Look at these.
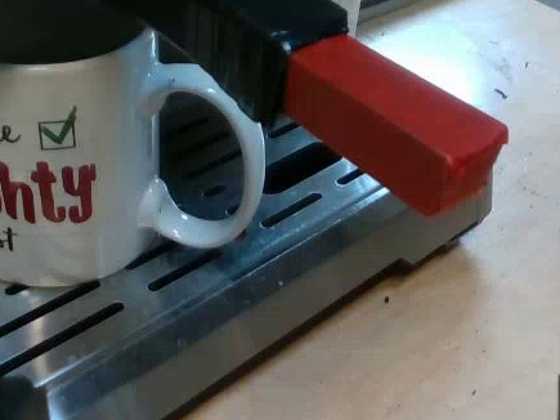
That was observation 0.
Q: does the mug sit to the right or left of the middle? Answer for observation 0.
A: left
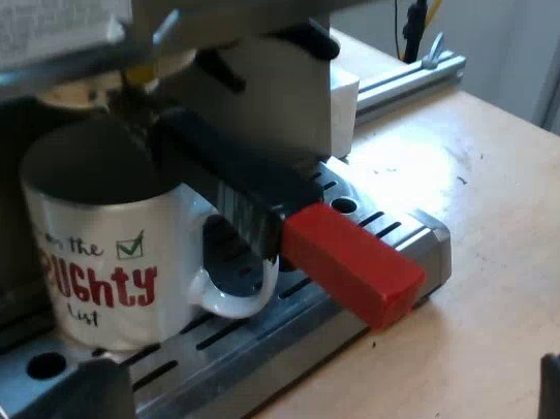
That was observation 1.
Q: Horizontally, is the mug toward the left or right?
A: left
